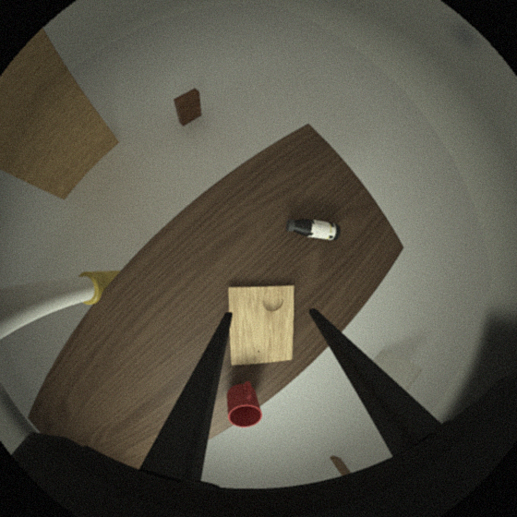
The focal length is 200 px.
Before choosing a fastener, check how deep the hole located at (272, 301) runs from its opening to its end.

Around 0.008 meters

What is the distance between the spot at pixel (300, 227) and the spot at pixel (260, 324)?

Around 0.255 meters

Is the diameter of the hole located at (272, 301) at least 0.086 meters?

Nope

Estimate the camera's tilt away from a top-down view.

Around 10°

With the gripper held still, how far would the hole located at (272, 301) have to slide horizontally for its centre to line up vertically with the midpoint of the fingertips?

Around 0.104 meters

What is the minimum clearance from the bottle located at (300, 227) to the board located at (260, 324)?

Around 0.127 meters

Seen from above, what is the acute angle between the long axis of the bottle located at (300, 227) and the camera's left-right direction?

Around 4°

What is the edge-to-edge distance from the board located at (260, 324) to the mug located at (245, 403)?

Around 0.046 meters

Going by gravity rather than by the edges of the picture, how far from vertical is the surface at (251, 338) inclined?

Around 90°

